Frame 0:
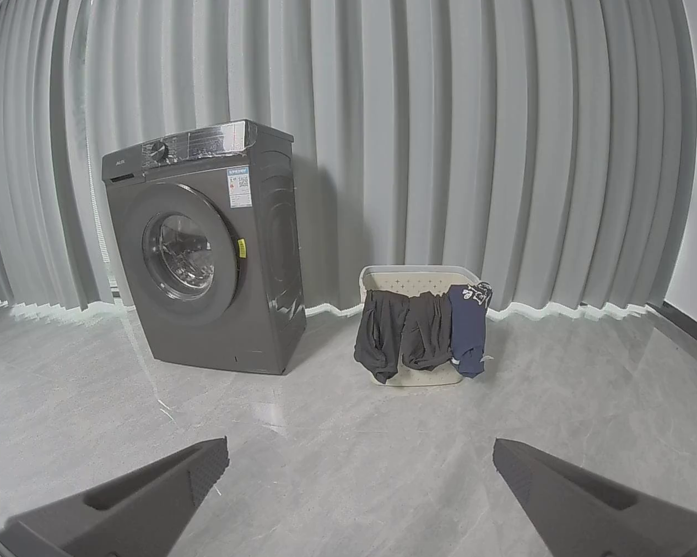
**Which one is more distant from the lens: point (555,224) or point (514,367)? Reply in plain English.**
That would be point (555,224).

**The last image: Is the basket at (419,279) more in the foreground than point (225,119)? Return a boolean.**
True

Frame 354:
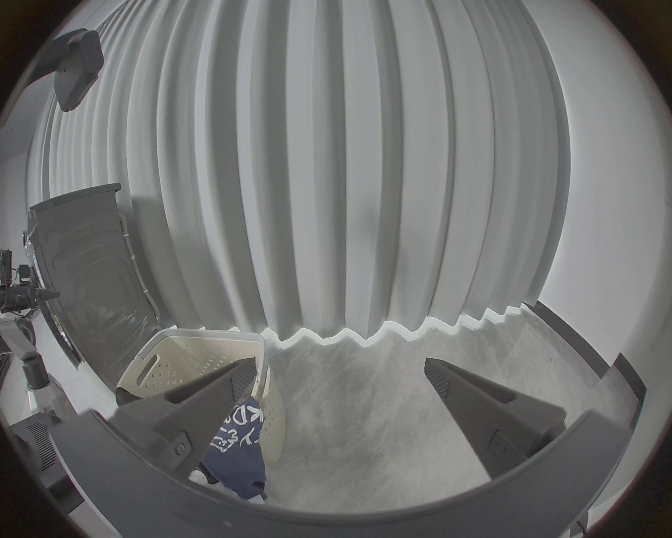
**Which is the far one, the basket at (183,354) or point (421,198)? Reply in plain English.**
The more distant is point (421,198).

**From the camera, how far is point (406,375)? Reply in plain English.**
652 millimetres, roughly.

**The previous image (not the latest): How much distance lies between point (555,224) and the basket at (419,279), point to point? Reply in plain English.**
About 800 millimetres.

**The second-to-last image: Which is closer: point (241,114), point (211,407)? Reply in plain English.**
That's point (211,407).

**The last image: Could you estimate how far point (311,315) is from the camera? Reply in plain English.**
It's about 806 millimetres away.

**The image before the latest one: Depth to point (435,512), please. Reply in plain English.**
Estimated at 505 millimetres.

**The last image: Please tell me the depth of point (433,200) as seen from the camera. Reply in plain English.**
Point (433,200) sits about 597 millimetres away.

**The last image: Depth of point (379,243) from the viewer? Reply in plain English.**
641 millimetres from the camera.

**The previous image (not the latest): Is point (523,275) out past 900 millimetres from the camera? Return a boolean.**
True

